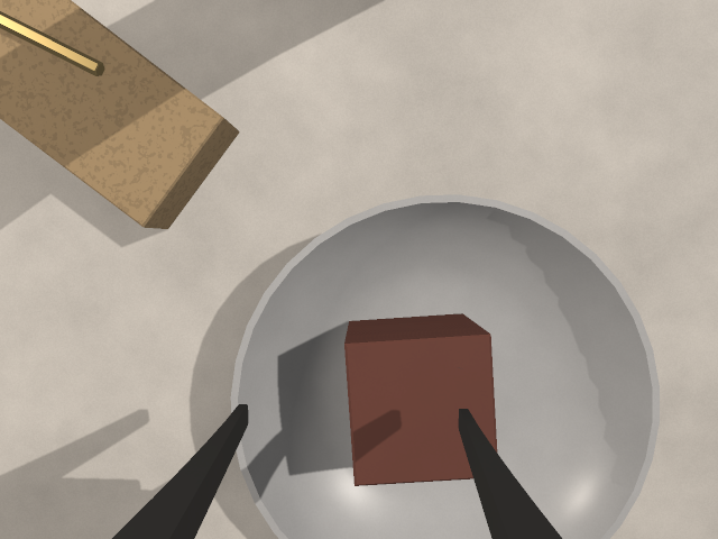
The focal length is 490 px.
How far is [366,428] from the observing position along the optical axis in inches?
7.04

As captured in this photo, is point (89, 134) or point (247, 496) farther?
point (247, 496)

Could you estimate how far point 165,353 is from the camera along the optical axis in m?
0.239

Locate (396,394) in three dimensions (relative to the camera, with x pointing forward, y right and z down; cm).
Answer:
(17.8, 1.4, 4.6)

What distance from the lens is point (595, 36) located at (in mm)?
228

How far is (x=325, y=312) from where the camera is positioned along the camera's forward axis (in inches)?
8.84

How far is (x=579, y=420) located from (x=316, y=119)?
0.186 metres

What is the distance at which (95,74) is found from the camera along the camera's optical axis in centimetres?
20.1

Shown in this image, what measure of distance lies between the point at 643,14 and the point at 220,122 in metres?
0.201

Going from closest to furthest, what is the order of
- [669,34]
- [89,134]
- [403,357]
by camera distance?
[403,357] → [89,134] → [669,34]

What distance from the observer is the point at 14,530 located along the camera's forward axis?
0.245m

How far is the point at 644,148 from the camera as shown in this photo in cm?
23.0

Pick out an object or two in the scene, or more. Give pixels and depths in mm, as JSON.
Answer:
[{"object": "block", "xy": [416, 396], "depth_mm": 178}, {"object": "box", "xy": [109, 113], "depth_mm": 205}, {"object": "bowl", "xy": [542, 368], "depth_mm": 231}]

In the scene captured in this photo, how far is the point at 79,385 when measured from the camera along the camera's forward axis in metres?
0.240

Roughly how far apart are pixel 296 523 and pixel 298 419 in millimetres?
43

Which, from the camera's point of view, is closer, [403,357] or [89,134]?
[403,357]

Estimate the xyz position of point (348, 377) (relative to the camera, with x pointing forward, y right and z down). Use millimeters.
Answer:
(178, -4, 40)

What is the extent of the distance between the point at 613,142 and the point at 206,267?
0.203 m
